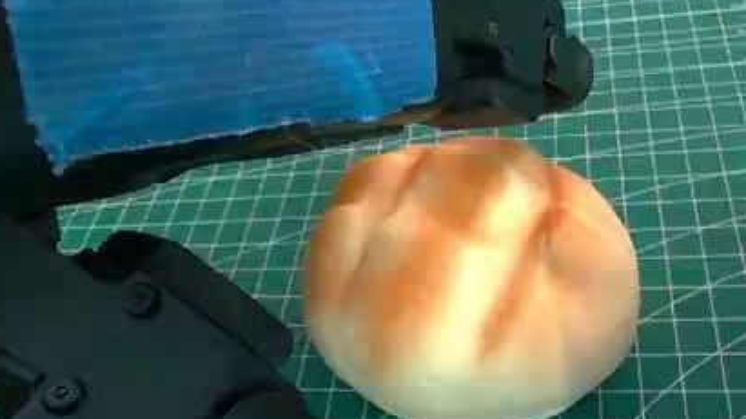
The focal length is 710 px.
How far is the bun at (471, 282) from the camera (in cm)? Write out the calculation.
True size ≈ 7.5 cm
Edge pixels: (304, 282), (638, 282)
Size in the image = 638 - 304 = 334 px
Depth = focal length · true size / size in the image = 710 · 7.5 / 334 = 15.9 cm
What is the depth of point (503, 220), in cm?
15.1
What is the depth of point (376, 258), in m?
0.15
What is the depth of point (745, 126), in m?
0.21
